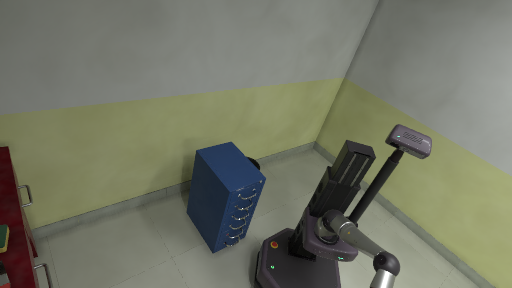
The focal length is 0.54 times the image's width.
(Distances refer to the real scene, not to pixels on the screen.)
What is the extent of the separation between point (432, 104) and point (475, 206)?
856 millimetres

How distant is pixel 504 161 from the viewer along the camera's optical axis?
2015mm

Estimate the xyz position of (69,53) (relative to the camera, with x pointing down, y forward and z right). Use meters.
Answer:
(-0.406, 1.275, -0.836)

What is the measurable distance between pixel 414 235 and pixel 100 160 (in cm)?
264.3

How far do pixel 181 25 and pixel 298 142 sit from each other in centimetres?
189.1

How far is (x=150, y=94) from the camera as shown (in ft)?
5.394

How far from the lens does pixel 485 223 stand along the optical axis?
7.152ft

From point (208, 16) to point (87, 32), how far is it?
613 millimetres

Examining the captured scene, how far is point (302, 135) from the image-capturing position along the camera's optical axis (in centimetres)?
304.3

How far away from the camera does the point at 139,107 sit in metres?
1.651

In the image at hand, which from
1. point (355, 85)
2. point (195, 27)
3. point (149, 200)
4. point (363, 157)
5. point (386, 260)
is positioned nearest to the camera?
point (386, 260)

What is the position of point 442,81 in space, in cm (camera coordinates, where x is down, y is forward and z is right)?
(-48.5, 220.5, 144.6)

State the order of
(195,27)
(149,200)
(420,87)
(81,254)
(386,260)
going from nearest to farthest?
(386,260) → (195,27) → (81,254) → (149,200) → (420,87)

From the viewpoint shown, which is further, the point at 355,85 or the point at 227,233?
the point at 355,85

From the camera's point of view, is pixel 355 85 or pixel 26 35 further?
pixel 355 85

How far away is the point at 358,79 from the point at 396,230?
4.744 ft

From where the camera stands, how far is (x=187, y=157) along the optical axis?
2152mm

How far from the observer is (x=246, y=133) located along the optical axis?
2421 millimetres

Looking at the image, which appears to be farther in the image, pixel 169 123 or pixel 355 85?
pixel 355 85

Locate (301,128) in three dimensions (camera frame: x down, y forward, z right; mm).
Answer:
(-160, 2941, 470)

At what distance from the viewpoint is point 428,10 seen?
2.179m

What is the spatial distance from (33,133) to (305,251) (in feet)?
5.305

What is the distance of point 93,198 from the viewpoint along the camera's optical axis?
6.040 ft
